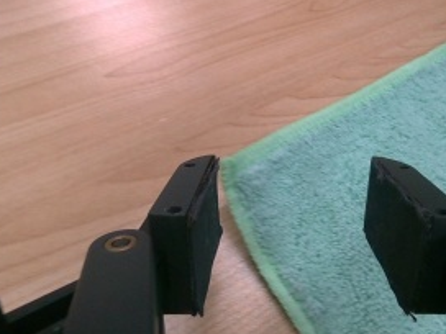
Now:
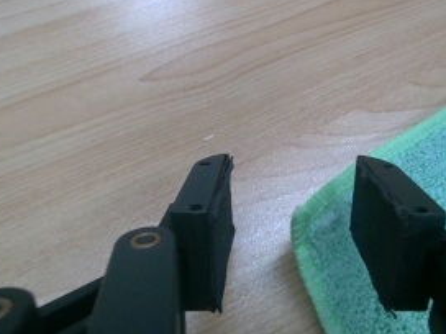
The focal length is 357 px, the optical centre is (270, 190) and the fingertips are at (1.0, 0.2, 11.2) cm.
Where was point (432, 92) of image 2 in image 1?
[349, 83]
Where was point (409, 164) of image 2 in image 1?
[325, 134]
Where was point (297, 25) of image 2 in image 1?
[239, 33]
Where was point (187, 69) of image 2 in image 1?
[145, 68]
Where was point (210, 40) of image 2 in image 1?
[165, 45]
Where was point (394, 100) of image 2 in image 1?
[317, 90]
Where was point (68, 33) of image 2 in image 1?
[43, 40]
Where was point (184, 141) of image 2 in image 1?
[142, 123]
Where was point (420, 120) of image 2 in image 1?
[335, 101]
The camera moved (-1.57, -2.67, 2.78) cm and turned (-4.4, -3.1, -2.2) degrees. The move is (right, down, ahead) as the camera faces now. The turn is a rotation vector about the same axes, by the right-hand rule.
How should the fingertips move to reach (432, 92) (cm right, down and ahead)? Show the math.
Same point in image 1: (349, 83)
Lens distortion: small
Without the rotation = (349, 83) rotated by (4.4, 3.1, 2.2) degrees = (377, 54)
Disparity in x = 377 - 432 = -55 px
Pixels from centre = 377 - 270 = 107 px
Depth = (focal length · move right - pixels from centre · move ahead) / disparity = (357 · (-1.57) - 107 · 2.78) / (-55) = (-560.49 - 297.46) / (-55) = -857.95 / (-55) = 15.6 cm
Right of the camera = (x - centre x) · depth / focal length = (432 - 270) · 15.6 / 357 = 7.1 cm
Down from the camera = (y - centre y) · depth / focal length = (92 - 190) · 15.6 / 357 = -4.3 cm
Offset = (right, down, depth) - fingertips = (7.1, -4.3, 15.6) - (1.0, 0.2, 11.2) = (6.1, -4.5, 4.4) cm
Between the fingers? no
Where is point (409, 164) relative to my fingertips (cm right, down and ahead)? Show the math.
Same point in image 1: (325, 134)
Lens distortion: small
Without the rotation = (325, 134) rotated by (4.4, 3.1, 2.2) degrees = (349, 107)
Disparity in x = 349 - 409 = -60 px
Pixels from centre = 349 - 270 = 79 px
Depth = (focal length · move right - pixels from centre · move ahead) / disparity = (357 · (-1.57) - 79 · 2.78) / (-60) = (-560.49 - 219.62) / (-60) = -780.11 / (-60) = 13.0 cm
Right of the camera = (x - centre x) · depth / focal length = (409 - 270) · 13.0 / 357 = 5.1 cm
Down from the camera = (y - centre y) · depth / focal length = (164 - 190) · 13.0 / 357 = -0.9 cm
Offset = (right, down, depth) - fingertips = (5.1, -0.9, 13.0) - (1.0, 0.2, 11.2) = (4.1, -1.1, 1.8) cm
Between the fingers? no
